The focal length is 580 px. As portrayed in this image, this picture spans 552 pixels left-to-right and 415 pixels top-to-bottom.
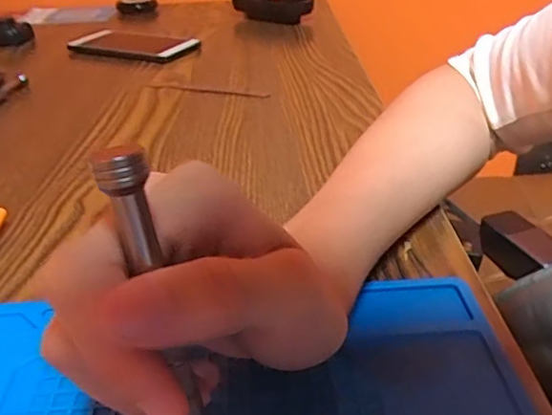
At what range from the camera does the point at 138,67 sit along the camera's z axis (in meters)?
0.598

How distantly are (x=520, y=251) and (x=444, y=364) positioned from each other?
0.584 metres

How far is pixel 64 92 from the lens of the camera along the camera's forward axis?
63.3cm

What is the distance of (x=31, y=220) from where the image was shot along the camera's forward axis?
327 millimetres

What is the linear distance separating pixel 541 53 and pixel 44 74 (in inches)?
20.14

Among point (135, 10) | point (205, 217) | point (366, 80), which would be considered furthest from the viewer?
point (135, 10)

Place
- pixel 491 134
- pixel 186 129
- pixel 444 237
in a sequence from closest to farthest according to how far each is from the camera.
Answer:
1. pixel 444 237
2. pixel 491 134
3. pixel 186 129

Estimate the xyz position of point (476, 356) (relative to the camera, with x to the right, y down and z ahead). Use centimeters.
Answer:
(7.6, 5.7, 22.2)

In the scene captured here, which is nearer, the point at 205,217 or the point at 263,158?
the point at 205,217

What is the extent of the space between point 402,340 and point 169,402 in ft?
0.403

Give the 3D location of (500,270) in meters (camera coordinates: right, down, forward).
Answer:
(0.296, 0.082, 0.765)

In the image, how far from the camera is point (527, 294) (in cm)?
54.0

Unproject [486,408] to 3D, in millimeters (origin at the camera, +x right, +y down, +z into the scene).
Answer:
(75, 71, 206)

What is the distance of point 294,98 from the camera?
0.489 meters

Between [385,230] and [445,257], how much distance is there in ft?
0.171

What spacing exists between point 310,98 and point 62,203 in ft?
0.761

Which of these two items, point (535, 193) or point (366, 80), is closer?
point (366, 80)

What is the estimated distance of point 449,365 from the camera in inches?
8.66

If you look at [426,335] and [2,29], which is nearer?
[426,335]

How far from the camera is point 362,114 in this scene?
0.457m

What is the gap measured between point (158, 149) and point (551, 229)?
0.710 m

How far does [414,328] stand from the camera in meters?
0.236

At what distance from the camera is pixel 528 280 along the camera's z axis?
550 millimetres
